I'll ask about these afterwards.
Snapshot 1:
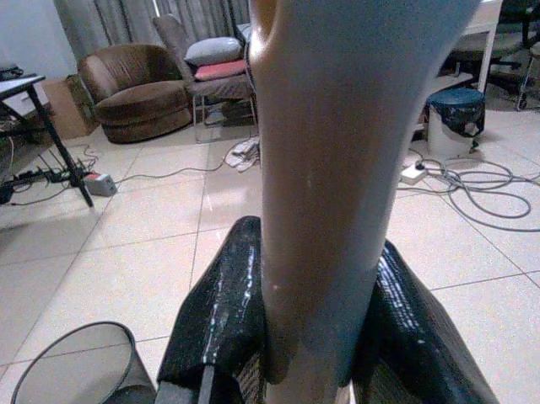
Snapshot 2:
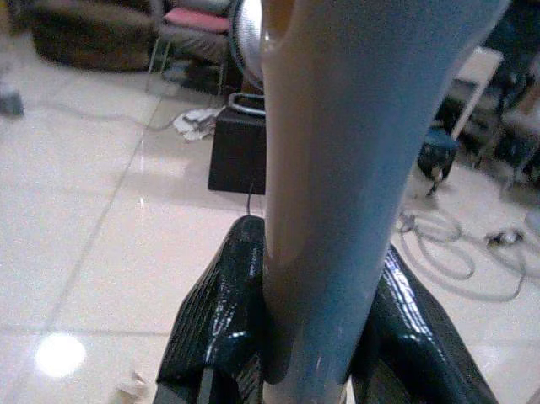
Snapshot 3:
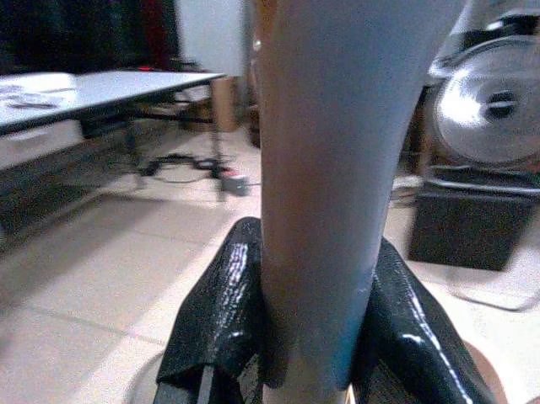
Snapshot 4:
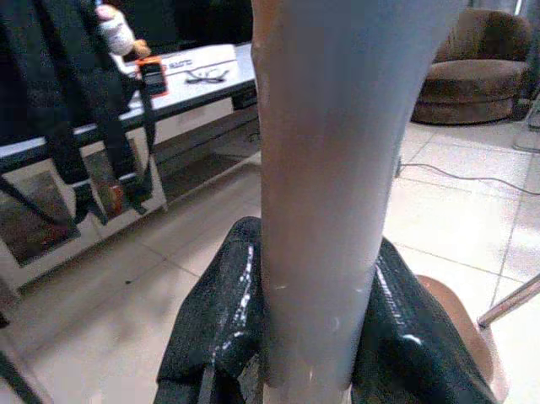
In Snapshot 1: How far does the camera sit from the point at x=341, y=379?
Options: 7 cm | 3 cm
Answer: 7 cm
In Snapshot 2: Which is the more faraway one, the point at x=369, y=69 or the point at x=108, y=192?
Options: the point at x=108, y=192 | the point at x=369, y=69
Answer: the point at x=108, y=192
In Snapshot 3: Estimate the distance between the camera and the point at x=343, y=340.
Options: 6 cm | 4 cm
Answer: 6 cm
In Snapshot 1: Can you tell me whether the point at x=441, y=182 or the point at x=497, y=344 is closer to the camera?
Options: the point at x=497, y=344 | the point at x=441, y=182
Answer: the point at x=497, y=344
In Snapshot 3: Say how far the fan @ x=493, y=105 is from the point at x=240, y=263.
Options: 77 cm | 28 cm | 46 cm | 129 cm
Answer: 129 cm
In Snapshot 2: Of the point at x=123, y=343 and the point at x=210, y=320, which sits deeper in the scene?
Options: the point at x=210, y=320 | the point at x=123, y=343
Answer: the point at x=123, y=343
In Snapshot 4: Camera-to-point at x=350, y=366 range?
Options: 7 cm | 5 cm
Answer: 7 cm
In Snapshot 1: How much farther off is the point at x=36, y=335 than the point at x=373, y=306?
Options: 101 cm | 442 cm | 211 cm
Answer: 101 cm
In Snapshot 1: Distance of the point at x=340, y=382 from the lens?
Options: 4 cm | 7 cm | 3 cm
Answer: 7 cm
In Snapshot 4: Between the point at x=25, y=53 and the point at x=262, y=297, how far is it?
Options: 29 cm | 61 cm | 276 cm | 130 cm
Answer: 61 cm
